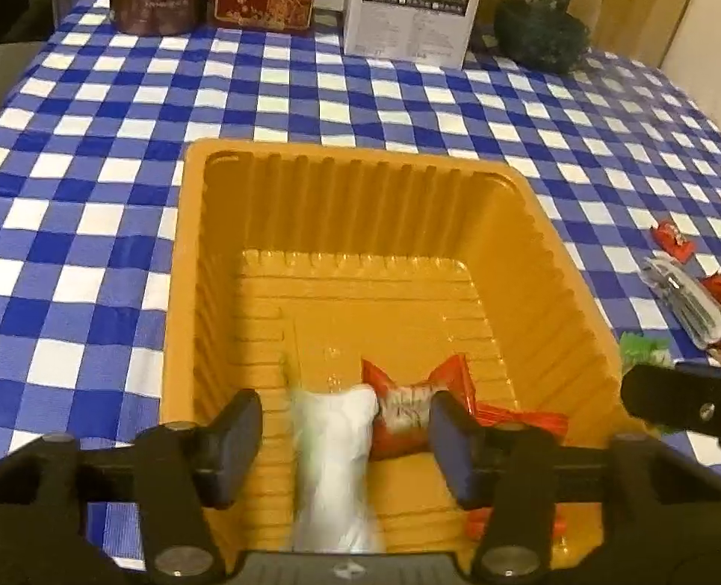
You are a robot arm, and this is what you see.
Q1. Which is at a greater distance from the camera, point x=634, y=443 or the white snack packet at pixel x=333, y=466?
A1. white snack packet at pixel x=333, y=466

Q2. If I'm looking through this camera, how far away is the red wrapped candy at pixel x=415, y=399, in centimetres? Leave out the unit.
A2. 26.2

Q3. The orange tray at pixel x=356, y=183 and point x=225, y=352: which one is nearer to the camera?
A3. point x=225, y=352

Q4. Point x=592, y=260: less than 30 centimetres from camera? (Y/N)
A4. N

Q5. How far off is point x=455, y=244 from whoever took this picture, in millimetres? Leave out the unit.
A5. 370

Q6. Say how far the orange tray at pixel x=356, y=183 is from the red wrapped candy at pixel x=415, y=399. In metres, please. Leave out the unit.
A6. 0.139

